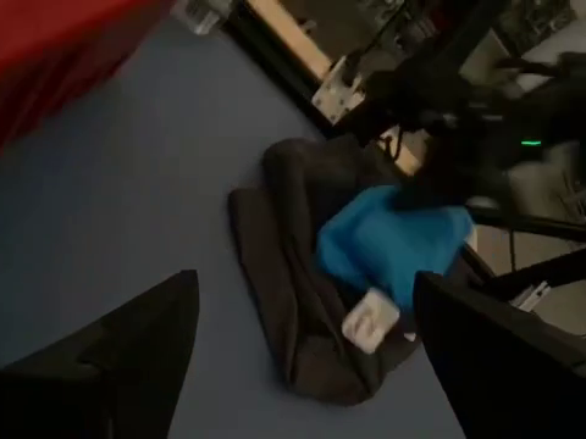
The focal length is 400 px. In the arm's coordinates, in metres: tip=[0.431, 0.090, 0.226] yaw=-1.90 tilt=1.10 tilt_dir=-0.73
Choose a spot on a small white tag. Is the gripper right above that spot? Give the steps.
Small white tag: at (370, 320)
Where the gripper would land: (85, 410)
Gap right in the image ~ 0.214 m
Gap up in the image ~ 0.092 m
Image right, in the arm's axes = (cos(yaw), sin(yaw)) = (cos(-1.90), sin(-1.90)) = (-0.323, -0.946)
Image up, in the arm's axes = (-sin(yaw), cos(yaw)) = (0.946, -0.323)
Move = gap right * image right + gap up * image up = 0.214 * (-0.323, -0.946) + 0.092 * (0.946, -0.323) = (0.018, -0.232) m
Goal = tip + move = (0.431, 0.090) + (0.018, -0.232) = (0.449, -0.142) m
Length of the move = sqrt(0.018**2 + (-0.232)**2) = 0.233 m
Lined up (within 0.02 m)? 0.233 >= 0.02, so no
